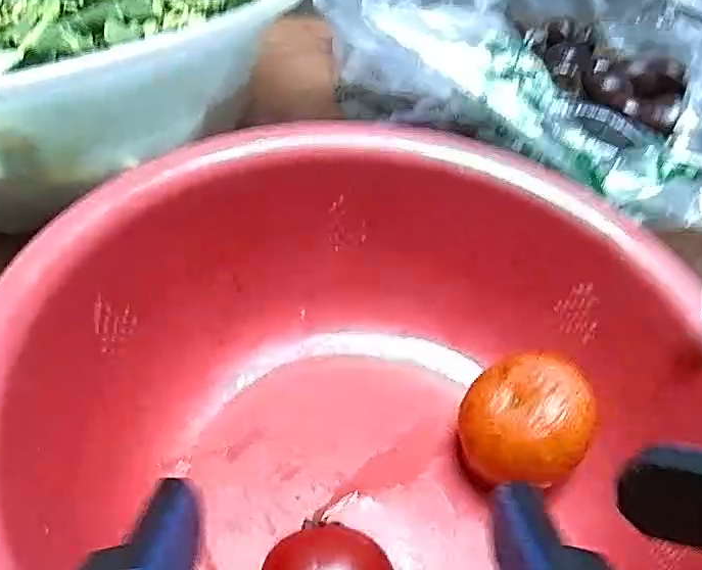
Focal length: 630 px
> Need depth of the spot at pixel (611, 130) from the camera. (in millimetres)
234 millimeters
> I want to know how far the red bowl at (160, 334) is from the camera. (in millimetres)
168 millimeters
